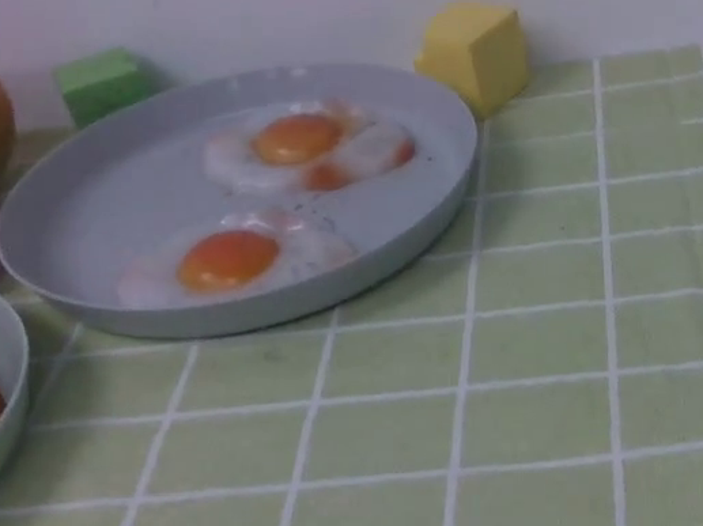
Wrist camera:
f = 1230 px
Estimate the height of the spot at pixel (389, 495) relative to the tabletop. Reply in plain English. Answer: Its height is 0.0 inches.
